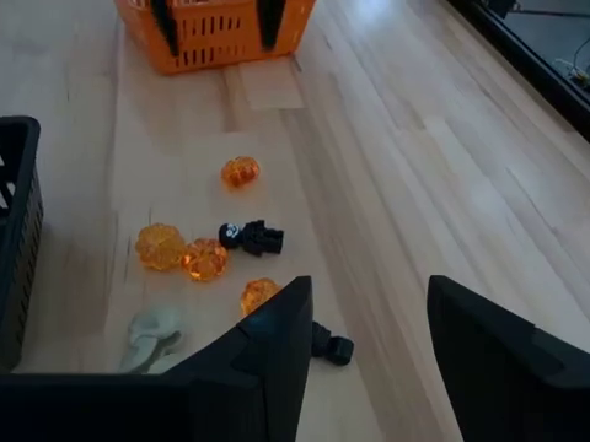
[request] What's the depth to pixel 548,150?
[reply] 32.1cm.
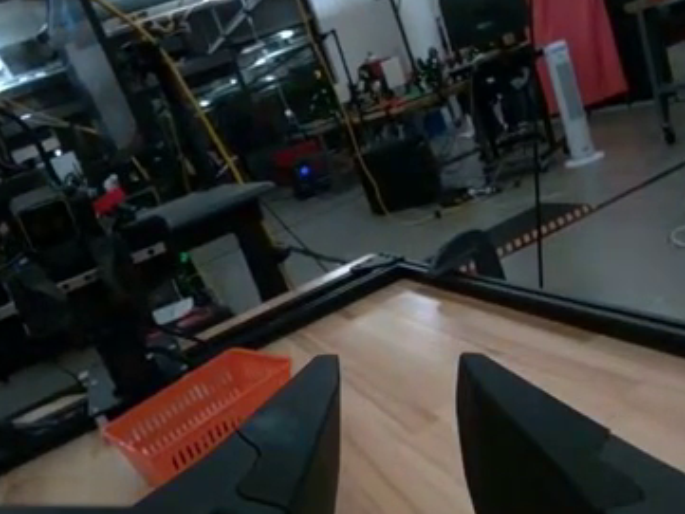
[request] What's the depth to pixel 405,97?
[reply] 461.4cm.
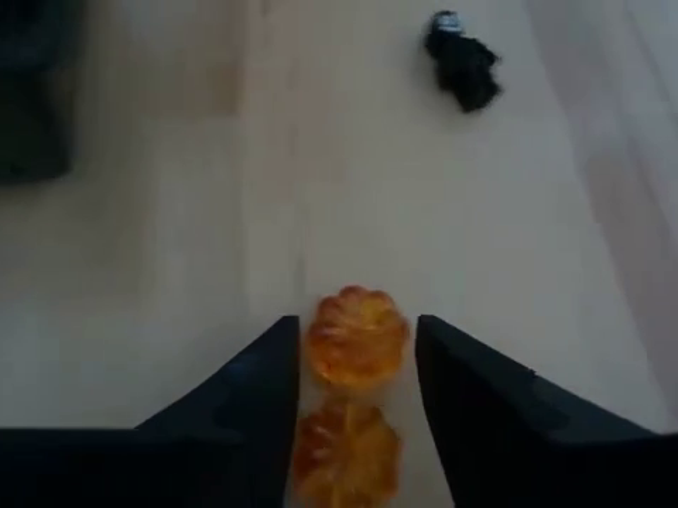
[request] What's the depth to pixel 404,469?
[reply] 10.3cm.
